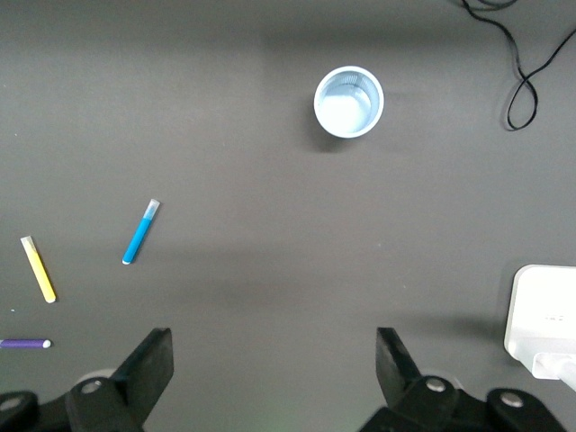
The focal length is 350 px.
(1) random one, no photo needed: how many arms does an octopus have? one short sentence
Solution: An octopus has eight arms.
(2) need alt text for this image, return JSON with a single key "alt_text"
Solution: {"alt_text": "Gray surface with a white cup, three capped markers, a black cable and a white power adapter, with black gripper fingers at the bottom edge"}
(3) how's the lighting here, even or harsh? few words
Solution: Fairly even, soft shadows
(4) How far from the camera would you say the point at (248, 121) is in cm? Round it.
Solution: 57 cm
(5) What distance separates the blue cup at (348, 102) from the camera in cm? Round it.
Solution: 54 cm
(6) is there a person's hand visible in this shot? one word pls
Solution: No
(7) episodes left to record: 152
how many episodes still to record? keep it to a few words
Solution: 152 episodes
(8) What's the camera's distance to the point at (284, 380) in cm? Round it.
Solution: 66 cm
